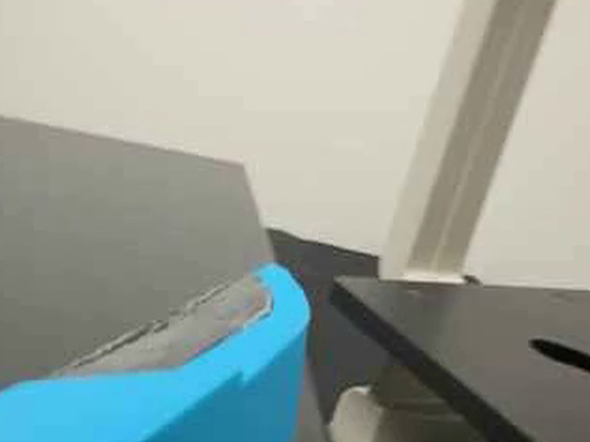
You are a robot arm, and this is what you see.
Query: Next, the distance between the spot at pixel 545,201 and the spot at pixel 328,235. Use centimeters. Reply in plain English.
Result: Going straight from the spot at pixel 545,201 to the spot at pixel 328,235 covers 28.2 centimeters.
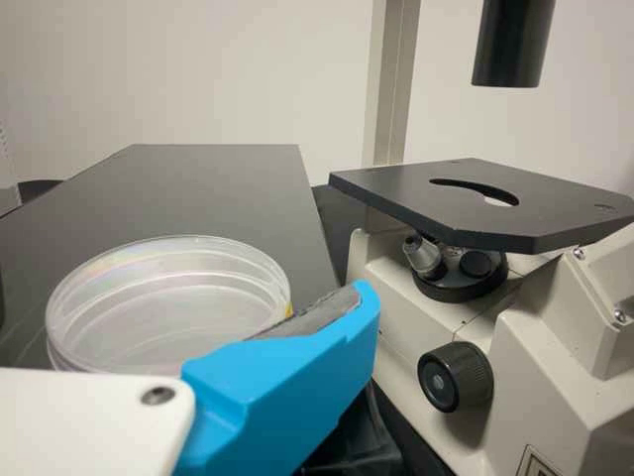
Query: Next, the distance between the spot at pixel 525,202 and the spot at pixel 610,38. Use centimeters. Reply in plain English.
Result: Going straight from the spot at pixel 525,202 to the spot at pixel 610,38 covers 37.7 centimeters.
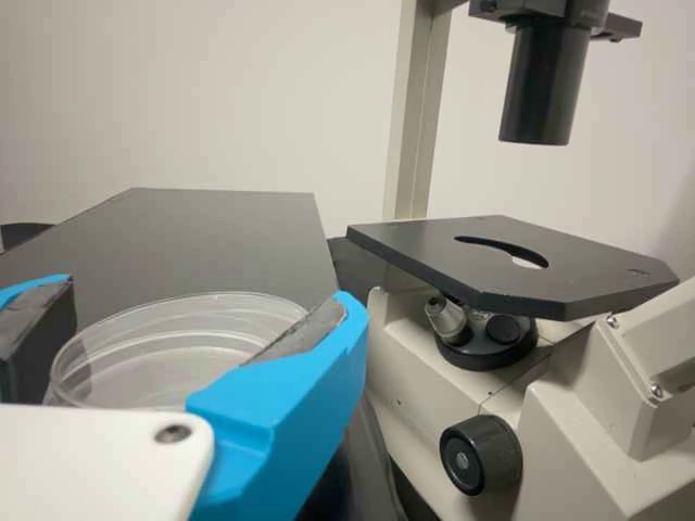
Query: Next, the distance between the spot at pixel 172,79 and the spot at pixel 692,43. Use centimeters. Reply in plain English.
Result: Going straight from the spot at pixel 172,79 to the spot at pixel 692,43 covers 88.8 centimeters.
